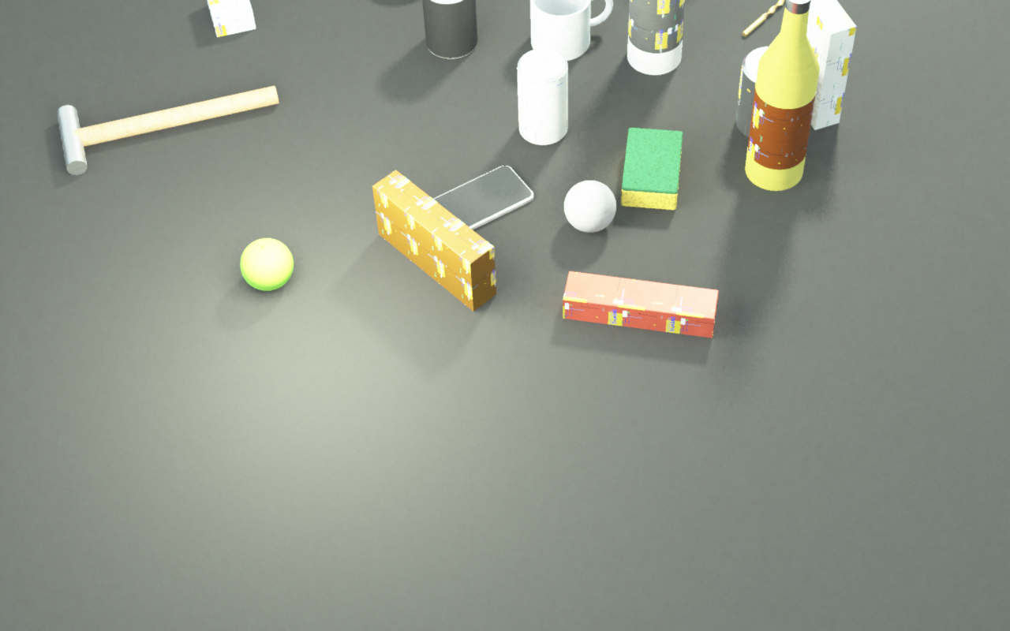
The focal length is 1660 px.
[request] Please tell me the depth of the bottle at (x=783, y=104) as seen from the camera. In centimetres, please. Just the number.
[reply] 206
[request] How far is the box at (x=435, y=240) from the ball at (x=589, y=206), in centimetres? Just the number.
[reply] 21
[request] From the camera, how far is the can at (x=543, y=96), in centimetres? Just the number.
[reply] 217
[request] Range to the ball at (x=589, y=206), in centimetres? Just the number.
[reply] 210
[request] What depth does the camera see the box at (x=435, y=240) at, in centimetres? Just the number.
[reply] 204
